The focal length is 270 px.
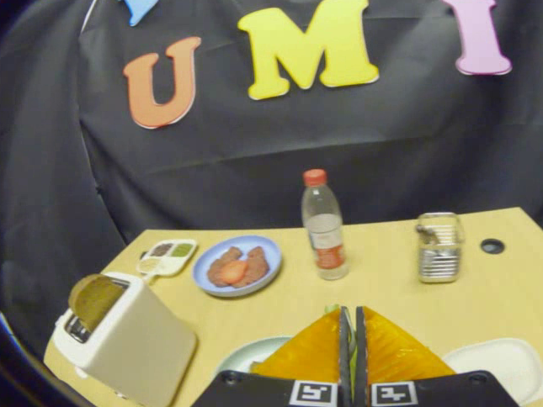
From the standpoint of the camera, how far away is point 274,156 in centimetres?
77.6

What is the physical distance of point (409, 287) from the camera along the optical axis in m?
0.411

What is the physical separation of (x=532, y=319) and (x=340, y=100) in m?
0.718

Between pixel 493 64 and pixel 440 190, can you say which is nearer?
pixel 493 64

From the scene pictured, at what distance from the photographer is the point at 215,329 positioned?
0.436m

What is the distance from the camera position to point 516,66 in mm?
413

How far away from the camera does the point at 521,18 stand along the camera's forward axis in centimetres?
31.4

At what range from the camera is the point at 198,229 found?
3.176 feet

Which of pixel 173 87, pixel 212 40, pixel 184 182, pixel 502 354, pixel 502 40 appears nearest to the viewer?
pixel 502 354

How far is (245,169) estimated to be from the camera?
32.22 inches

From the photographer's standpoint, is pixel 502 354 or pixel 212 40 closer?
pixel 502 354

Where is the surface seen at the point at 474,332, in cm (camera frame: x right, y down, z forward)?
(27.0, 22.9, 26.8)

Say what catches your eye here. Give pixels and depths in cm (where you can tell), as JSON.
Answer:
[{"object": "small divided dish", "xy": [168, 257], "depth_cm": 67.4}, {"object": "brown bread slice", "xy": [94, 300]}, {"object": "cream toaster", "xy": [128, 345]}, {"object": "clear jar", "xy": [439, 248]}, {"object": "white plate", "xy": [247, 355], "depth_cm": 34.7}, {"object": "water bottle", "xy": [325, 227]}]

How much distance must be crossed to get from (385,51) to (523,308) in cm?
73.7

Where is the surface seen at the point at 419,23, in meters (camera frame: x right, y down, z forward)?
(0.337, -0.548, 0.476)

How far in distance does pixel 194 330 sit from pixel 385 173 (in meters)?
0.656

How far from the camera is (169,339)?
1.122 feet

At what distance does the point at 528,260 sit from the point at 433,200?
396 millimetres
